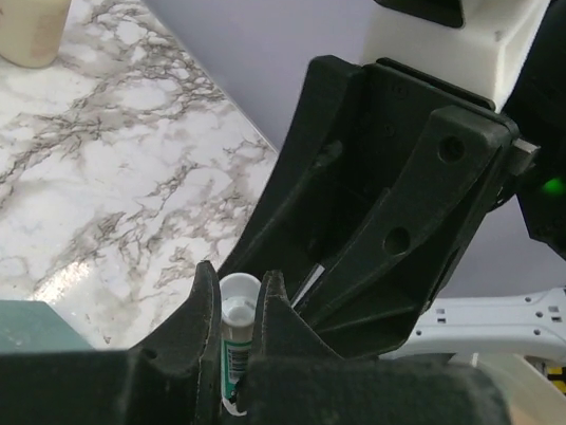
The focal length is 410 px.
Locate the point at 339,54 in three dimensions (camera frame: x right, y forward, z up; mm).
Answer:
(85, 636, 238)

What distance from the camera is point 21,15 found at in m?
0.440

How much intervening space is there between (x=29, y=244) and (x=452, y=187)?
0.428 m

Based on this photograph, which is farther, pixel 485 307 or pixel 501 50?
pixel 485 307

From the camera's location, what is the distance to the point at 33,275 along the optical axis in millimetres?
404

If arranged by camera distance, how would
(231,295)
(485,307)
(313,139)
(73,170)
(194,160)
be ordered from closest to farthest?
(231,295), (313,139), (485,307), (73,170), (194,160)

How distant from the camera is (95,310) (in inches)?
16.73

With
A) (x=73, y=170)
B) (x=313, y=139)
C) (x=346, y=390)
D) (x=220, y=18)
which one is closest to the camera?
(x=346, y=390)

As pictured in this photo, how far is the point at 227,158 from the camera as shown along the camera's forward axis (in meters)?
0.643

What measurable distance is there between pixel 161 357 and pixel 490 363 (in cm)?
78.3

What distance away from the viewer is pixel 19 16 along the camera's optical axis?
0.441 meters

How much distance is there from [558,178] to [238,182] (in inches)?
18.44

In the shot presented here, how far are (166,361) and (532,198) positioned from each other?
225 mm

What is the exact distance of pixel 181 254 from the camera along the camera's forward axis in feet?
1.700

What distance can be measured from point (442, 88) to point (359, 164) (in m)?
0.042

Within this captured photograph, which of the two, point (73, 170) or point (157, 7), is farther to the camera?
point (157, 7)

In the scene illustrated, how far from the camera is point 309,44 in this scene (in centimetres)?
65.0

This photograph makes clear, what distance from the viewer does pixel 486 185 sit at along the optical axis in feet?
0.432

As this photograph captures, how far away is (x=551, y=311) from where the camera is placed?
0.409m

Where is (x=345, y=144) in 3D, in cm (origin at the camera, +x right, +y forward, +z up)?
(2.4, 16.5, 2.7)

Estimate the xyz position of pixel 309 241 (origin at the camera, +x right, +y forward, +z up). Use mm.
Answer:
(12, 186, -13)

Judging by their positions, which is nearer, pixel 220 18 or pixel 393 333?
pixel 393 333

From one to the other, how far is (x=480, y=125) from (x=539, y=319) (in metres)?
0.366
